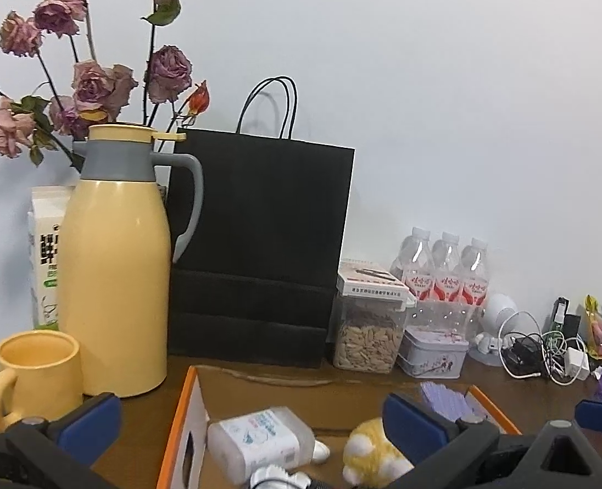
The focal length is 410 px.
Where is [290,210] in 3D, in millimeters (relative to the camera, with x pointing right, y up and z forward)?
(-14, 47, 571)

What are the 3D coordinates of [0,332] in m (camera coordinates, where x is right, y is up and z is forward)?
(-0.584, -0.158, 0.632)

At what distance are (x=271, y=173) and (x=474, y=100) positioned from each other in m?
0.43

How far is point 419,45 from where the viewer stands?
0.67 metres

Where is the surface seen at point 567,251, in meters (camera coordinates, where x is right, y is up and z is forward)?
(0.599, 0.003, 0.779)

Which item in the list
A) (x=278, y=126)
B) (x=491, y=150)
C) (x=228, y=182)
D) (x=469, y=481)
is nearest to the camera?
(x=469, y=481)

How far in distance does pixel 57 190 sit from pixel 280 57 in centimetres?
40.8

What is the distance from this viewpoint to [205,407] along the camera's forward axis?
402 millimetres

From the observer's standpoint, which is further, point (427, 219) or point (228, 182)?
point (427, 219)

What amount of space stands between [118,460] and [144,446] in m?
0.03

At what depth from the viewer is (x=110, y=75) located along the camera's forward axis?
41.5 centimetres

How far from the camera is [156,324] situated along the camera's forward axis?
17.82 inches

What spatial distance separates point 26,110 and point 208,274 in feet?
1.12

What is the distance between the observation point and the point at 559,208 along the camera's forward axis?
29.86 inches

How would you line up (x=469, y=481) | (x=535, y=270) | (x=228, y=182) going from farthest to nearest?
(x=535, y=270)
(x=228, y=182)
(x=469, y=481)

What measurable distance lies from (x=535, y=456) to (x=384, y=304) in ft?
1.67

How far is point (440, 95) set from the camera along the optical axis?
2.247 ft

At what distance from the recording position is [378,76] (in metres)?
0.67

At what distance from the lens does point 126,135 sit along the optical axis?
40.5cm

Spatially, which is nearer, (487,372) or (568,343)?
(487,372)

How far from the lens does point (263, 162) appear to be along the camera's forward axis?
0.56m

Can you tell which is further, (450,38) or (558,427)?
(450,38)

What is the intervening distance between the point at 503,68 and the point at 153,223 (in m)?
0.71
